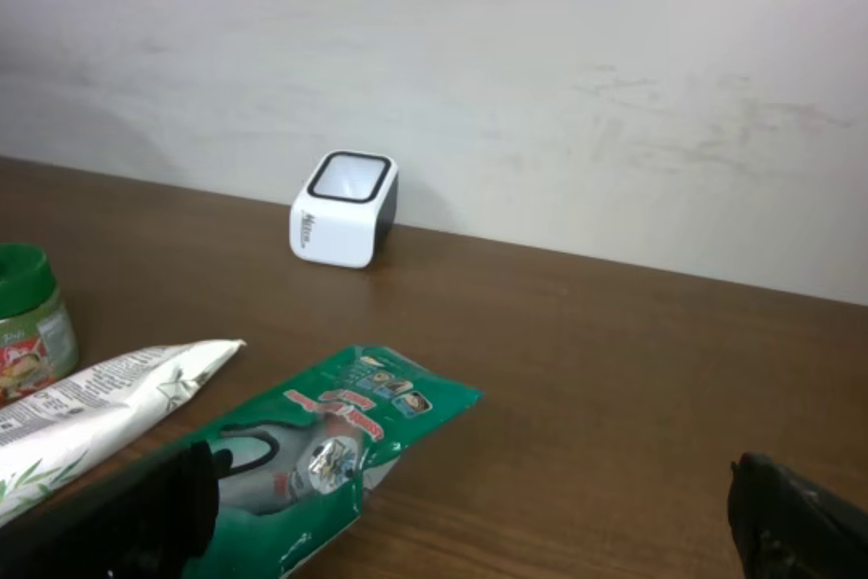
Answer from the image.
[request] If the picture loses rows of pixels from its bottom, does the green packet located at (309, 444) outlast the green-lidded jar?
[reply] No.
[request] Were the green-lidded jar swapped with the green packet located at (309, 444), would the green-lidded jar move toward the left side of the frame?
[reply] No.
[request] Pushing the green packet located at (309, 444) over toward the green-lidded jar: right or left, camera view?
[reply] Left.
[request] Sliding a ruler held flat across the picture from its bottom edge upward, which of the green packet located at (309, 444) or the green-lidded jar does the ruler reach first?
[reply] The green packet.
